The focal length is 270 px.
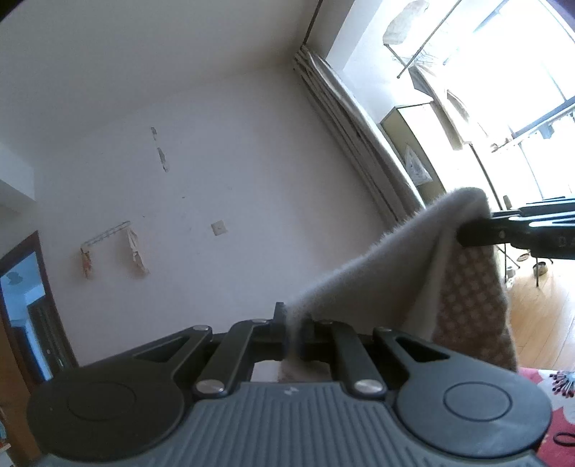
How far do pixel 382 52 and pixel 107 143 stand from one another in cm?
291.3

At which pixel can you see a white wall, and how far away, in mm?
(216, 162), 1955 mm

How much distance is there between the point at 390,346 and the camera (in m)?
0.08

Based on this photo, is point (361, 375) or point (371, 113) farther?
point (371, 113)

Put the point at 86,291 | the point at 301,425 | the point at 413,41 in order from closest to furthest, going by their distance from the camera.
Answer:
the point at 301,425 < the point at 86,291 < the point at 413,41

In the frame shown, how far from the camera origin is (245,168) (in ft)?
6.49

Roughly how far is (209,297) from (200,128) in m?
1.37

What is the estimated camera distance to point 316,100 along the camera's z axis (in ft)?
6.71

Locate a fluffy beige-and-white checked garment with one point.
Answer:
(464, 287)

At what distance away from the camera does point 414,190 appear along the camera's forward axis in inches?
64.00

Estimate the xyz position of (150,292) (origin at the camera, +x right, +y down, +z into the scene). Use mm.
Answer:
(-1021, 354, 1724)

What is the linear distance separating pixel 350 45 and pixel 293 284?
2.06 meters

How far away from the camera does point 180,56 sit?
1.57 metres

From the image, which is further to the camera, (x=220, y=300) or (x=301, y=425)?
(x=220, y=300)

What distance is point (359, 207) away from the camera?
2029mm

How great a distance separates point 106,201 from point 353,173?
204.0 centimetres

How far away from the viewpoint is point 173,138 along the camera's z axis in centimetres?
194.2

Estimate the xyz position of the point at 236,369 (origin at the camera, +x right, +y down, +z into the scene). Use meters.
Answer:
(-0.015, 0.036, 0.069)

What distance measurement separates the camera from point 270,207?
6.394ft
